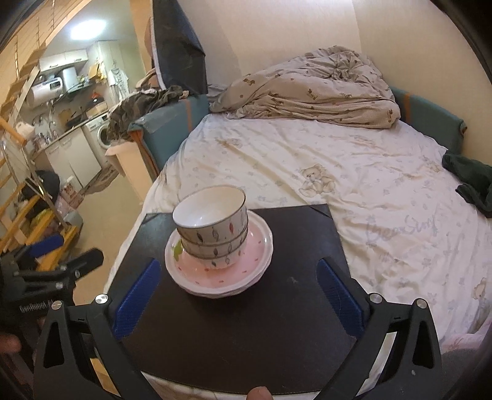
required jaw opening for the bowl at <211, 215> (m): 0.10
measured depth of the bowl at <211, 215> (m): 0.24
the pink-centred white plate or the flowered white sheet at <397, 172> in front: pink-centred white plate
